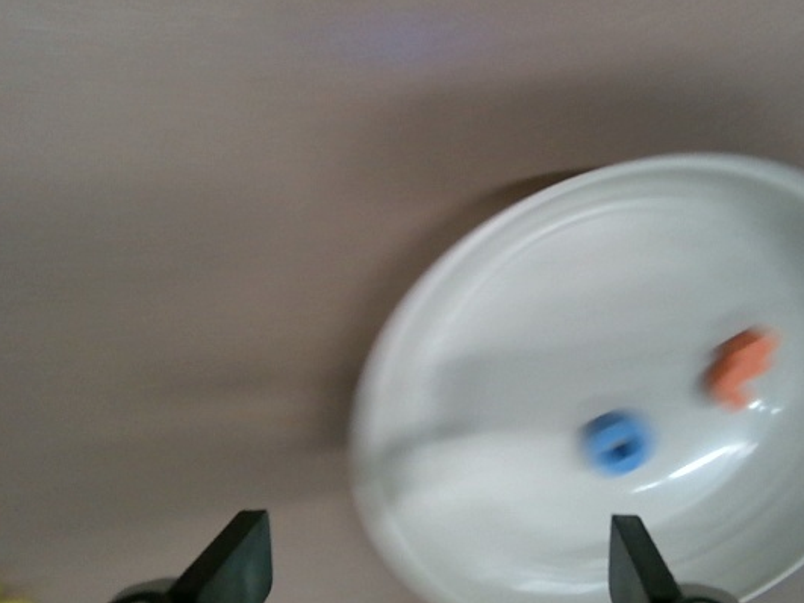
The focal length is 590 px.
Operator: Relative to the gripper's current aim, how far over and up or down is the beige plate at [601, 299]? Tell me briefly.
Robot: Adjust 5.2 centimeters to the right and 6.0 centimeters up.
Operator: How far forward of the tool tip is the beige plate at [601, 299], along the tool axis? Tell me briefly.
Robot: Approximately 4.8 centimeters.
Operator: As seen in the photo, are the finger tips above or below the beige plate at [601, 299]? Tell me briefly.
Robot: In the photo, the finger tips are below the beige plate at [601, 299].
